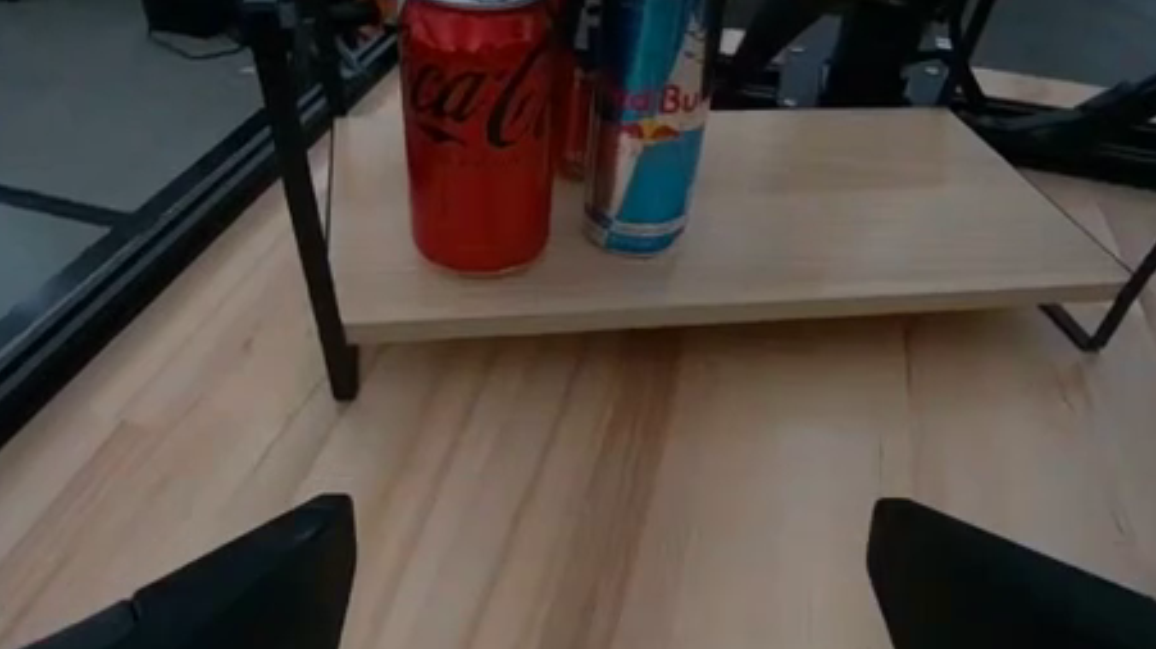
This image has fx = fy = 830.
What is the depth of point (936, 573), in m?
0.092
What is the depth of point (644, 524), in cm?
34.7
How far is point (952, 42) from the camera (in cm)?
56.5
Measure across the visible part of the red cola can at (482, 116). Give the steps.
True size ≈ 5.9 cm
Endpoints: (406, 116), (549, 116)
Size in pixels = 549 - 406 = 143 px
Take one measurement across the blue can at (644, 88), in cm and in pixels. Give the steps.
True size ≈ 4.8 cm
Endpoints: (599, 84), (708, 96)
Size in pixels = sqrt((708 - 599)^2 + (96 - 84)^2) = 110 px
